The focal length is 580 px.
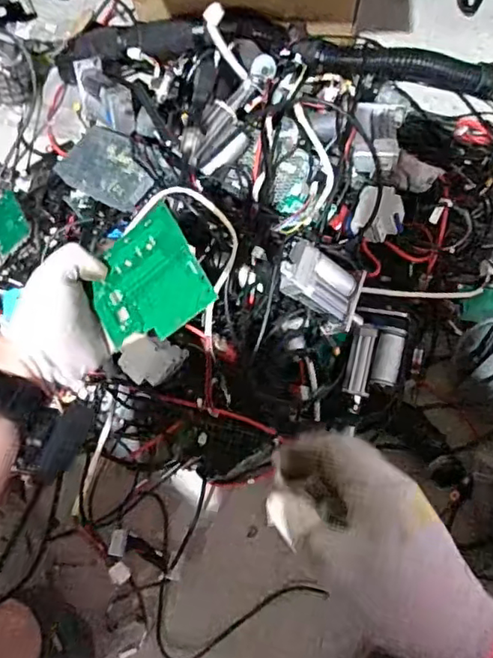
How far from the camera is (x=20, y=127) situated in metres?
0.992

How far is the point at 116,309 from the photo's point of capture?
494 millimetres

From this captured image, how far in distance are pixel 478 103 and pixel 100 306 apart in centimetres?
80.9

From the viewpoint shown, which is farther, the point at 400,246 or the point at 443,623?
the point at 400,246

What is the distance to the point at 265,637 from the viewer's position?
0.819 m

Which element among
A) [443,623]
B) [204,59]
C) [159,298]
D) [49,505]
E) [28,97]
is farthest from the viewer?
[28,97]

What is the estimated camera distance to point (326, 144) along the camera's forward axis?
0.815 metres

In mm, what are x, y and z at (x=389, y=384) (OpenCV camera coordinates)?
(202, 77, 793)

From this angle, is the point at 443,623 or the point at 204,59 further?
the point at 204,59

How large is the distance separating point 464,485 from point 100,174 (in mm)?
717

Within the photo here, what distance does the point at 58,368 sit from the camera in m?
0.484

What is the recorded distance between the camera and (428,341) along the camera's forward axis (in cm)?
86.5

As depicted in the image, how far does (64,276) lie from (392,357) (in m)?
0.480

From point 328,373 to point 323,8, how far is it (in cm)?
59.3

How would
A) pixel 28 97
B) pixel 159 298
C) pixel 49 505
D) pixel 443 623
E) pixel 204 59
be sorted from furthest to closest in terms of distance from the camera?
pixel 28 97 > pixel 204 59 > pixel 49 505 > pixel 159 298 > pixel 443 623

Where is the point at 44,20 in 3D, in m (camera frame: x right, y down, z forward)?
(-0.357, -0.554, 1.085)

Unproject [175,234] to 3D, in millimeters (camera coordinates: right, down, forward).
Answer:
(-55, -76, 474)

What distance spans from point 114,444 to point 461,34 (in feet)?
3.022

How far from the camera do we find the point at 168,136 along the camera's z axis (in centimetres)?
87.7

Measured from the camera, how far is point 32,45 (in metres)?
1.063

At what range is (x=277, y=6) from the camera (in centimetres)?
94.3

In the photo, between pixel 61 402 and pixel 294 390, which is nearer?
pixel 61 402

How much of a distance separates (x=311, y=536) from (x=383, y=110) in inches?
28.77
